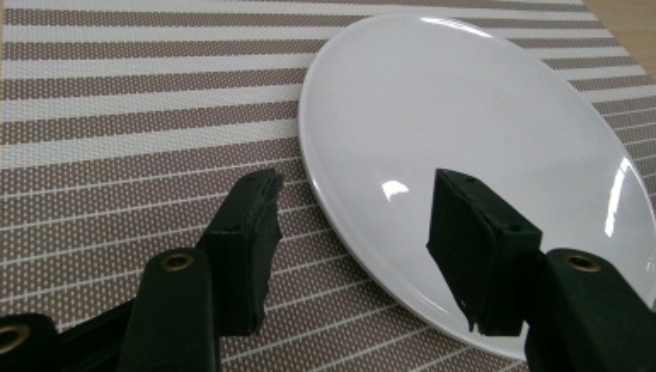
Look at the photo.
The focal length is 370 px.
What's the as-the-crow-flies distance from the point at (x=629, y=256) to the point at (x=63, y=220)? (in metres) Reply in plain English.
It's about 0.260m.
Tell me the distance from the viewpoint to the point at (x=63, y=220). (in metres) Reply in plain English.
Roughly 0.136m from the viewpoint.
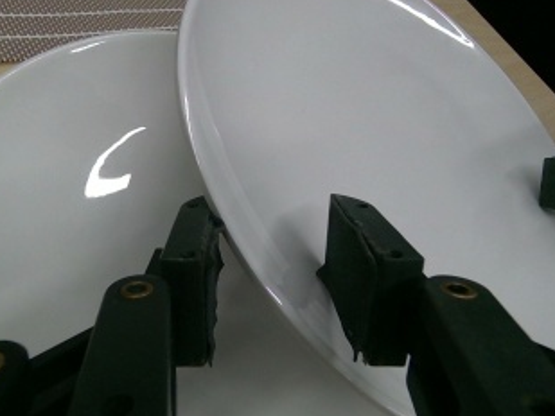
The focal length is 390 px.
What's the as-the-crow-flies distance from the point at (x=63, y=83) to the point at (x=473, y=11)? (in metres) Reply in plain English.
It's about 0.445m.
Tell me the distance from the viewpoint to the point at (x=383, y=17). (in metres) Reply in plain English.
Roughly 0.197m from the viewpoint.
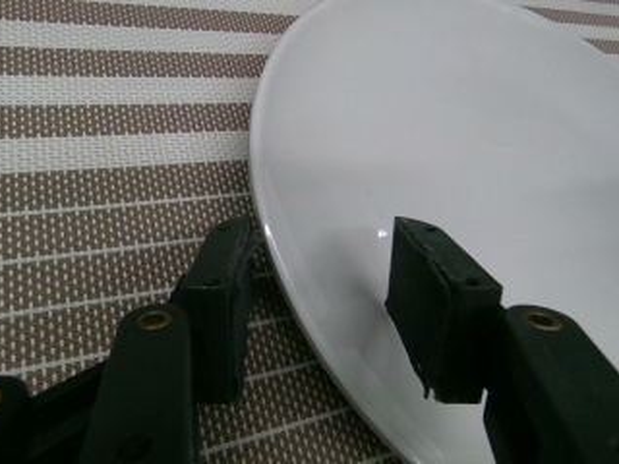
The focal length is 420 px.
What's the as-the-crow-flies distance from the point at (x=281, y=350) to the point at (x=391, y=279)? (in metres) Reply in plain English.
It's about 0.034m.
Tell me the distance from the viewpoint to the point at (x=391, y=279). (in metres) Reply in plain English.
Roughly 0.096m from the viewpoint.
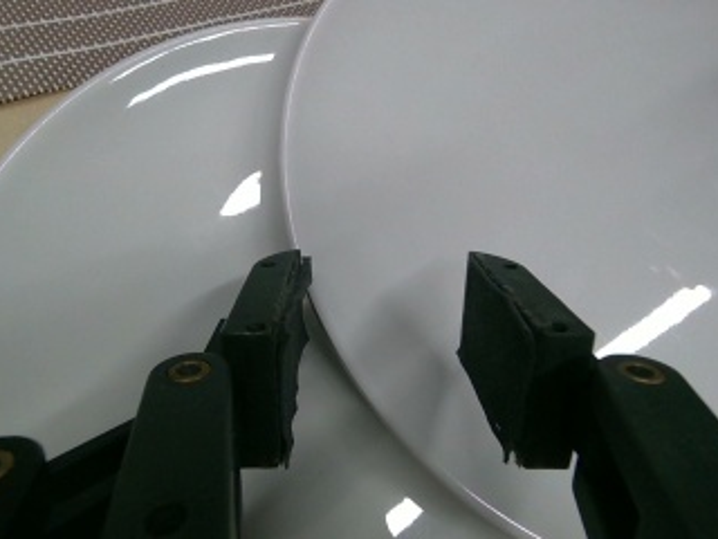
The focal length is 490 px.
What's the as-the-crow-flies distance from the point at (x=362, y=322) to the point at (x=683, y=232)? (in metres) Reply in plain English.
It's about 0.122m.
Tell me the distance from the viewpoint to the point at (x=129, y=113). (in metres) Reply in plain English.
Roughly 0.106m from the viewpoint.
